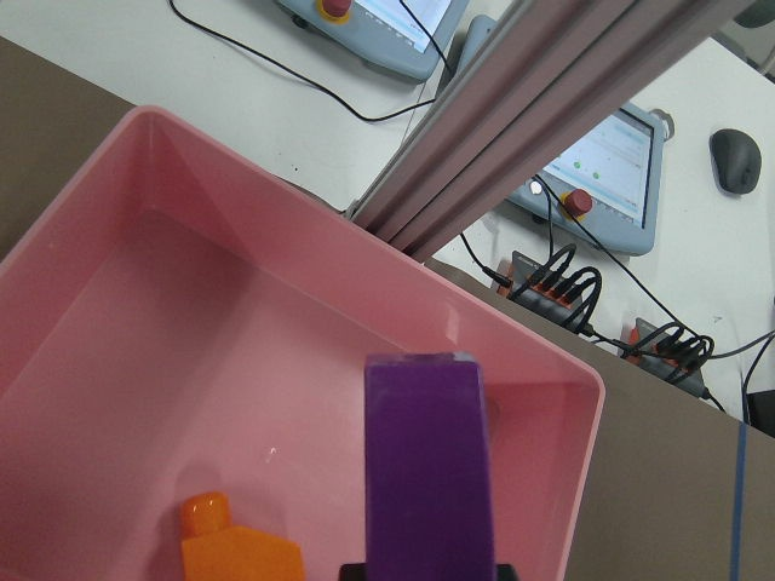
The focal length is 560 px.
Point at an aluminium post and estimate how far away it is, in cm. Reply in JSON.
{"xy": [533, 110], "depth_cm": 26.1}
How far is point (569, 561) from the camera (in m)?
0.427
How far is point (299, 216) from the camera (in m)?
0.331
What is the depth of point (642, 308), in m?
0.688
